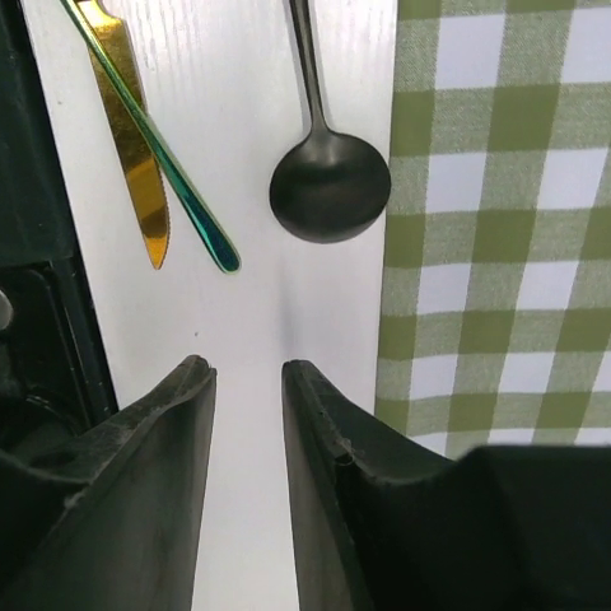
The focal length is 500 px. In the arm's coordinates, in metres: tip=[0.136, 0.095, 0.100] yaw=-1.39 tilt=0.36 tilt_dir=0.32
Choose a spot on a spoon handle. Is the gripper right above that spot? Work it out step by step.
Spoon handle: pixel (302, 22)
Where the gripper would land: (260, 244)
Error right in the image ≈ 0.014 m
Error up in the image ≈ 0.090 m
Image right, in the arm's axes = (cos(yaw), sin(yaw)) = (cos(-1.39), sin(-1.39)) = (0.180, -0.984)
Image up, in the arm's axes = (-sin(yaw), cos(yaw)) = (0.984, 0.180)
Move = error right × image right + error up × image up = 0.014 × (0.180, -0.984) + 0.090 × (0.984, 0.180) = (0.091, 0.002) m
New position = tip + move = (0.136, 0.095) + (0.091, 0.002) = (0.227, 0.097) m
Distance to move = √(0.091² + 0.002²) = 0.091 m
Lined up (within 0.02 m)? 0.091 ≥ 0.02, so no
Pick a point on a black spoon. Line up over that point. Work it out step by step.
Black spoon: pixel (330, 185)
Where the gripper would land: (260, 244)
Error right in the image ≈ 0.028 m
Error up in the image ≈ 0.032 m
Image right, in the arm's axes = (cos(yaw), sin(yaw)) = (cos(-1.39), sin(-1.39)) = (0.180, -0.984)
Image up, in the arm's axes = (-sin(yaw), cos(yaw)) = (0.984, 0.180)
Move = error right × image right + error up × image up = 0.028 × (0.180, -0.984) + 0.032 × (0.984, 0.180) = (0.037, -0.022) m
New position = tip + move = (0.136, 0.095) + (0.037, -0.022) = (0.173, 0.073) m
Distance to move = √(0.037² + (-0.022)²) = 0.043 m
Lined up already (within 0.02 m)? 0.043 ≥ 0.02, so no
